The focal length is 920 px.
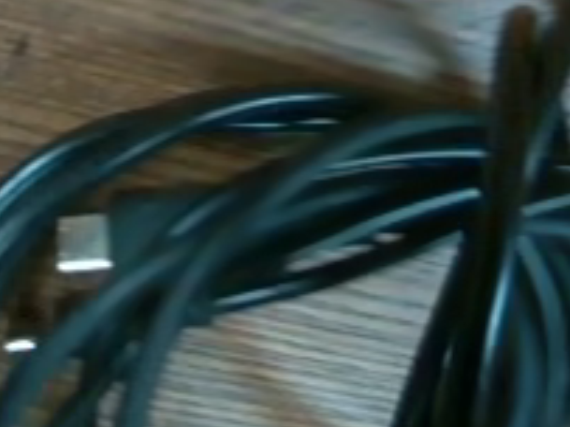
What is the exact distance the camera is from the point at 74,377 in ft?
0.411

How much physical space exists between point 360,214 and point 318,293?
17mm

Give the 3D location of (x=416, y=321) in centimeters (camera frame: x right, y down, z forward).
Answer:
(1.9, 1.6, 14.4)

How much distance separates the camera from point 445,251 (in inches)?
5.51

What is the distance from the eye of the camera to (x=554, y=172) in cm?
13.1

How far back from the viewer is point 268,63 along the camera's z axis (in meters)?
0.121

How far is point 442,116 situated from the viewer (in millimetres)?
123

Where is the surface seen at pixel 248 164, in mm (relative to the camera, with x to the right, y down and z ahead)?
(-5, -7, 123)

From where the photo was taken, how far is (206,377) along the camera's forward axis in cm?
13.6

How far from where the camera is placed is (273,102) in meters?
0.119

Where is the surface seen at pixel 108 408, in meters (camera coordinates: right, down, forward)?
(-0.025, 0.027, 0.127)

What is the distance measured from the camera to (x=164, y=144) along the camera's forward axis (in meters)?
0.115

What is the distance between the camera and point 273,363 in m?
0.139
